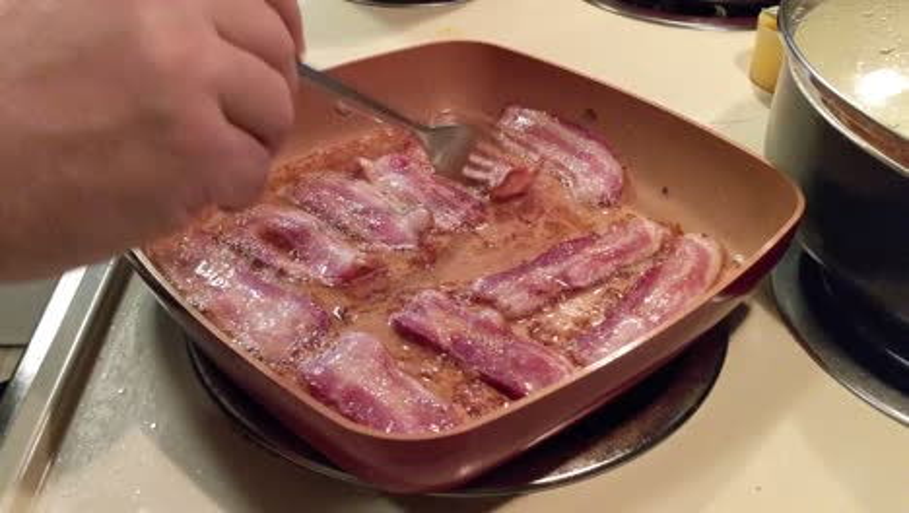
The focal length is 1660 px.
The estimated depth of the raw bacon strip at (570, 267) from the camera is 70.7 cm.
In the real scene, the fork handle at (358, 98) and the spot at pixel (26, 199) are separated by 20.3 cm, point to point.
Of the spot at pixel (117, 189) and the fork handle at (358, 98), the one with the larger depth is the fork handle at (358, 98).
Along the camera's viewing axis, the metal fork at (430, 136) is 76.3 cm out.
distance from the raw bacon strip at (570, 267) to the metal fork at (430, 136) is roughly 10.1 cm
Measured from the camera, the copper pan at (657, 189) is 76.0 cm away.
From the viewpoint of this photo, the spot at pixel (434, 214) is 74.4 cm away.
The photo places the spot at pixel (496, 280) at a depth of 70.3 cm.
